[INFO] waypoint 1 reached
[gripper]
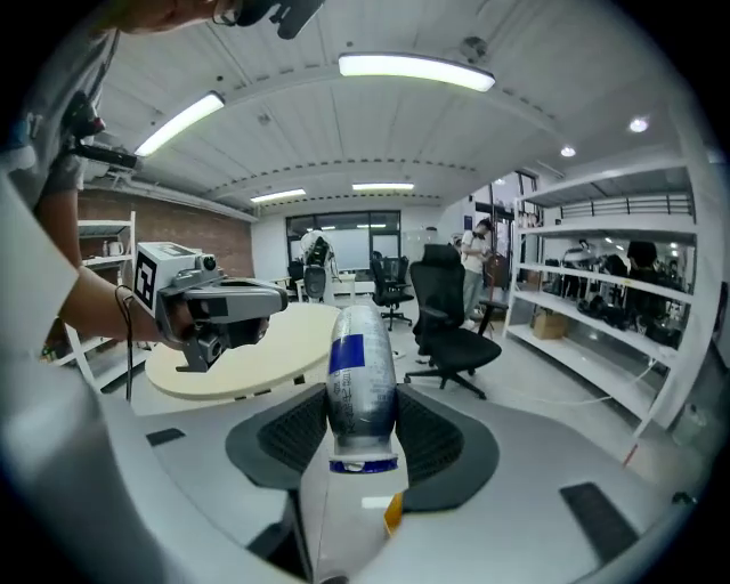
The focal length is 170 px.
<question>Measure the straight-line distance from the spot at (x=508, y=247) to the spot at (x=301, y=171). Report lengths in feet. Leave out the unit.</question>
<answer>23.3</answer>
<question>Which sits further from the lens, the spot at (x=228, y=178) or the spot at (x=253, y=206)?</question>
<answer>spot at (x=253, y=206)</answer>
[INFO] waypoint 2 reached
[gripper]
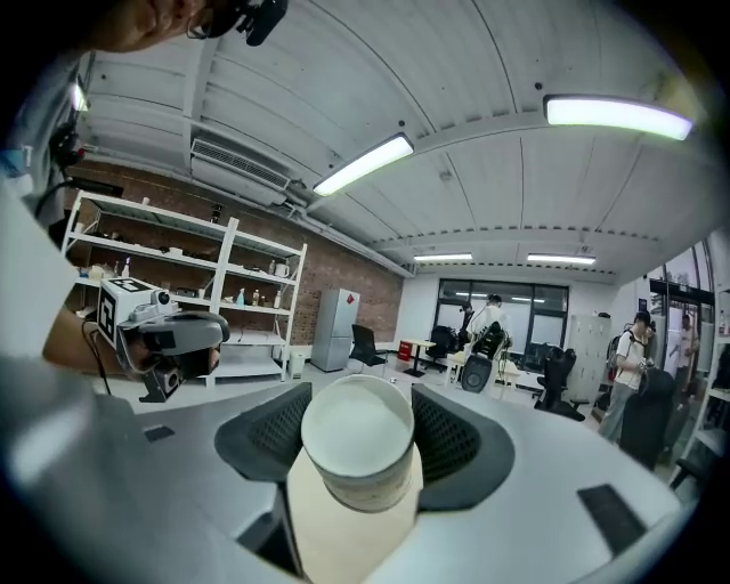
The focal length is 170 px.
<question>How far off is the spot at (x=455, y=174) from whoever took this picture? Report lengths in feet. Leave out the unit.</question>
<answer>5.1</answer>
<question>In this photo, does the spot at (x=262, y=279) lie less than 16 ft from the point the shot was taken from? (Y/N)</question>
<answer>Y</answer>
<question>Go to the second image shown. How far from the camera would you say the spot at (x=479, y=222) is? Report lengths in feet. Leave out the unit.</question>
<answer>7.6</answer>
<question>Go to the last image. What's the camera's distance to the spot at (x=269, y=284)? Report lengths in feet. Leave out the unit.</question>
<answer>8.5</answer>
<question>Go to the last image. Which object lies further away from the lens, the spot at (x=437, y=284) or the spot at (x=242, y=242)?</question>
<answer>spot at (x=437, y=284)</answer>
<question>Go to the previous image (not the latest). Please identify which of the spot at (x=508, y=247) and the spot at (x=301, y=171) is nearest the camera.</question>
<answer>spot at (x=301, y=171)</answer>
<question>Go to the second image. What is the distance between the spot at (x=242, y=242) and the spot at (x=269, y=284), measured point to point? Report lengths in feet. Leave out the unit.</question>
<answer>2.6</answer>
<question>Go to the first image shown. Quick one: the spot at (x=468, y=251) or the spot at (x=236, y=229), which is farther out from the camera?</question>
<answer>spot at (x=236, y=229)</answer>
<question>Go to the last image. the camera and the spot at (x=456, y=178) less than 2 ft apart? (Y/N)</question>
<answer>N</answer>
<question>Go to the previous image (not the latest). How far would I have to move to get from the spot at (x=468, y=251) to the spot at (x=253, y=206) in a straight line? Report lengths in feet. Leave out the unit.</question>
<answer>17.8</answer>
